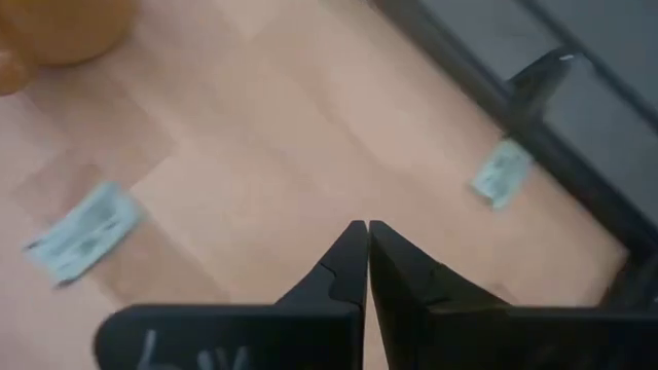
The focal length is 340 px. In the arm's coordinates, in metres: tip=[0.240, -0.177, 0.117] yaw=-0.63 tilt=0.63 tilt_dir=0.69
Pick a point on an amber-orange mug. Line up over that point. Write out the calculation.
Amber-orange mug: pixel (58, 32)
Where the gripper would land: (312, 255)
Error right in the picture ≈ -0.155 m
Error up in the picture ≈ 0.123 m
Picture right, in the arm's axes = (cos(yaw), sin(yaw)) = (cos(-0.63), sin(-0.63)) = (0.808, -0.589)
Picture up, in the arm's axes = (-sin(yaw), cos(yaw)) = (0.589, 0.808)
Move = error right × picture right + error up × picture up = -0.155 × (0.808, -0.589) + 0.123 × (0.589, 0.808) = (-0.053, 0.191) m
New position = tip + move = (0.240, -0.177) + (-0.053, 0.191) = (0.187, 0.014) m
Length of the move = √((-0.053)² + 0.191²) = 0.198 m
Lined up before the move (within 0.02 m)? 0.198 ≥ 0.02, so no
